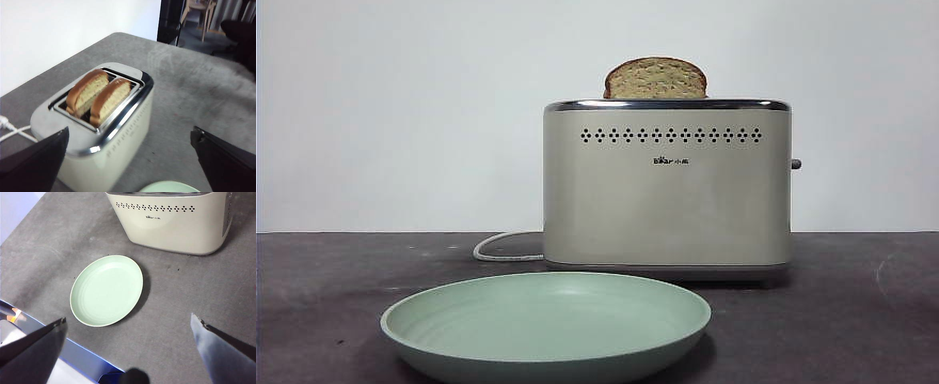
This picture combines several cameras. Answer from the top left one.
left or right of the gripper, the bread at x=86, y=92?
left
Measured only along the gripper's pointing direction, how far away from the fingertips is the toaster at x=120, y=136, in cm?
16.1 cm
Where does the toaster at x=120, y=136 sit, left or right, with respect to the gripper?
left
